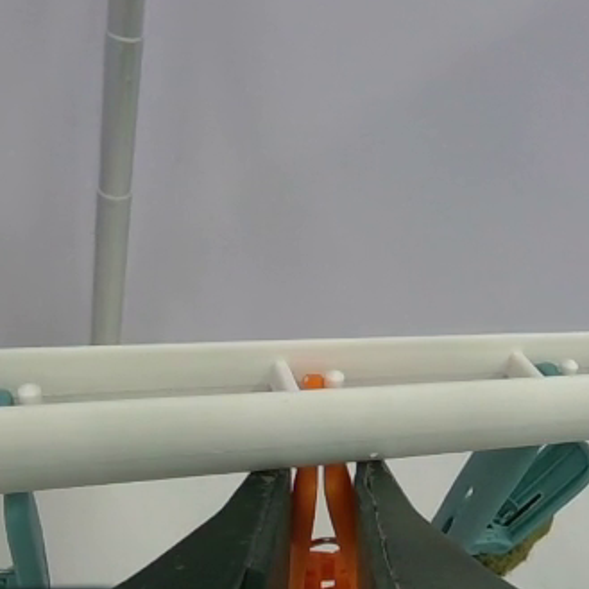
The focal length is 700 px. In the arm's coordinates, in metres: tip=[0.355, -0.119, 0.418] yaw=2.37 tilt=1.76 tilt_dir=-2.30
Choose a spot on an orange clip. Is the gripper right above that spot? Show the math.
Orange clip: at (321, 577)
Where the gripper would land: (321, 472)
Gap right in the image ≈ 0.003 m
Gap up in the image ≈ -0.017 m
Image right, in the arm's axes = (cos(yaw), sin(yaw)) = (cos(2.37), sin(2.37)) = (-0.717, 0.697)
Image up, in the arm's axes = (-sin(yaw), cos(yaw)) = (-0.697, -0.717)
Move = gap right × image right + gap up × image up = 0.003 × (-0.717, 0.697) + (-0.017) × (-0.697, -0.717) = (0.010, 0.014) m
Goal = tip + move = (0.355, -0.119) + (0.010, 0.014) = (0.365, -0.105) m
Length of the move = √(0.010² + 0.014²) = 0.017 m
Lined up (within 0.02 m)? 0.017 < 0.02, so yes
